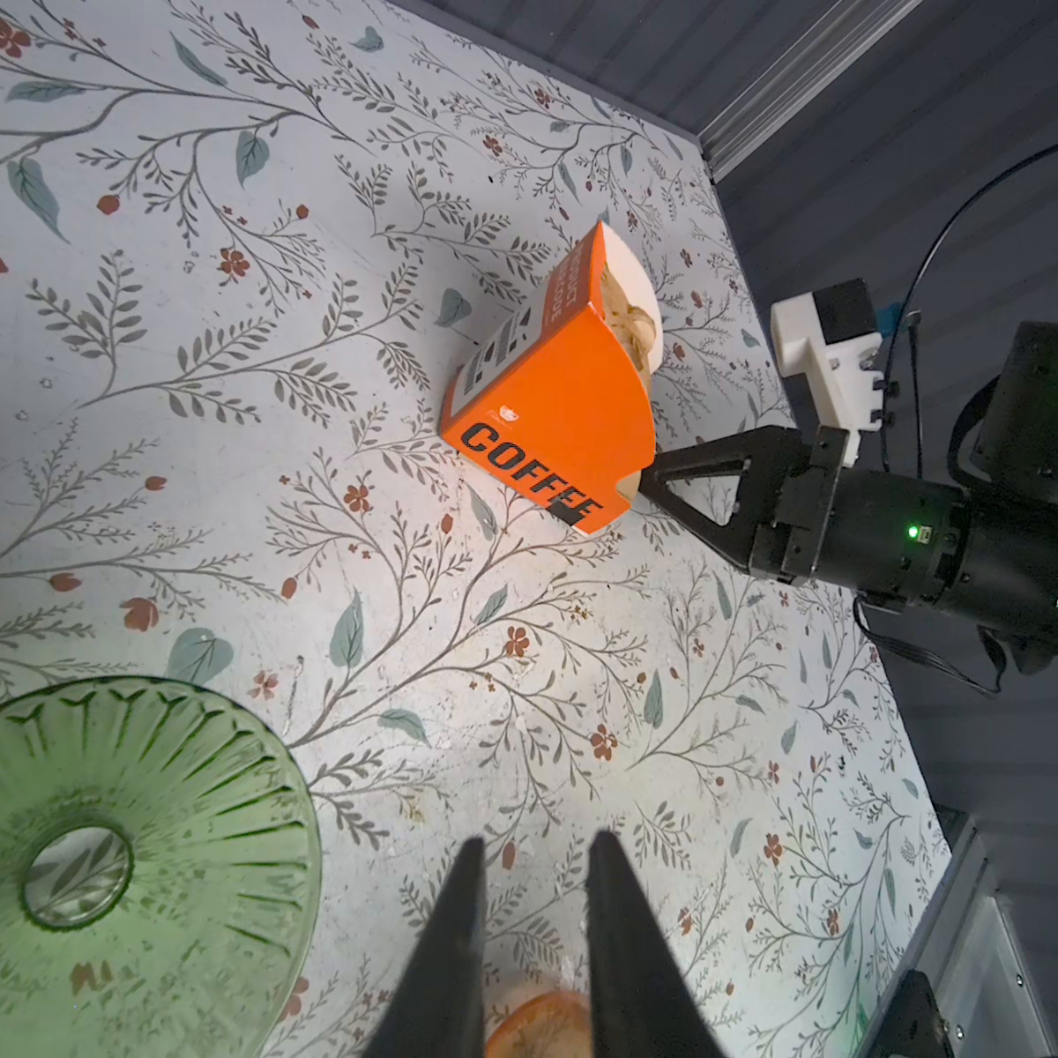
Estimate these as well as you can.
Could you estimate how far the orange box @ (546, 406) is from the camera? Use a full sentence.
The range from the camera to the orange box @ (546, 406) is 280 mm.

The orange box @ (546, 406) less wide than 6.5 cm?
no

